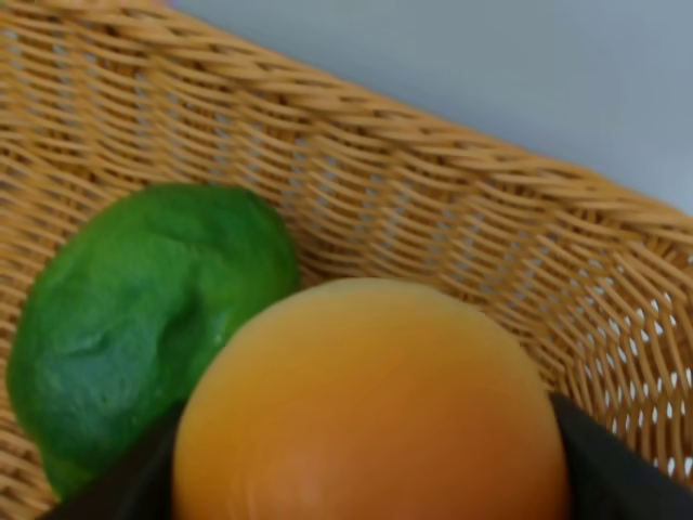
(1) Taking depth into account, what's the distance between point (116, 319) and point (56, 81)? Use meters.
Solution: Somewhere around 0.096 m.
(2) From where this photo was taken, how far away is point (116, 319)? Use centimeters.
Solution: 14.5 cm from the camera.
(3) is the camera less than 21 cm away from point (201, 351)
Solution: yes
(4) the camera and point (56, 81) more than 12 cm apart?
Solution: yes
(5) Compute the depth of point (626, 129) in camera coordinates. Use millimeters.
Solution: I'd estimate 188 mm.
